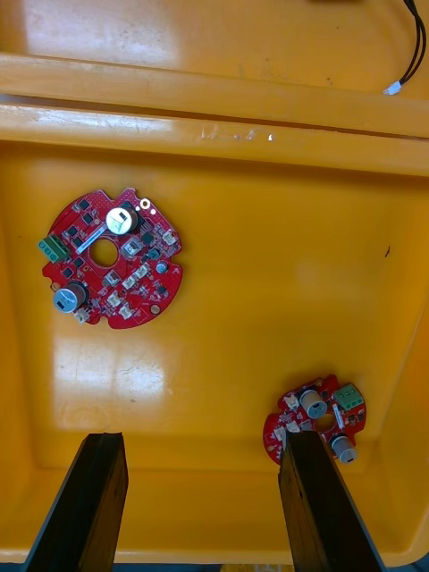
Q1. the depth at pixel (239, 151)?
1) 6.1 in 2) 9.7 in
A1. 1

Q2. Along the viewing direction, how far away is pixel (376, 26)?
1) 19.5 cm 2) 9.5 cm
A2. 1

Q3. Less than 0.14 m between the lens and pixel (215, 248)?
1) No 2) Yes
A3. 1

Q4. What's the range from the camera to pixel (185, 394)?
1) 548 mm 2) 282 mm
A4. 2

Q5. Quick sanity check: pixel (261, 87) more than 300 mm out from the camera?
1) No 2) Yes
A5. 1

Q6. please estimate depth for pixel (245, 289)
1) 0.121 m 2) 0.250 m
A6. 2

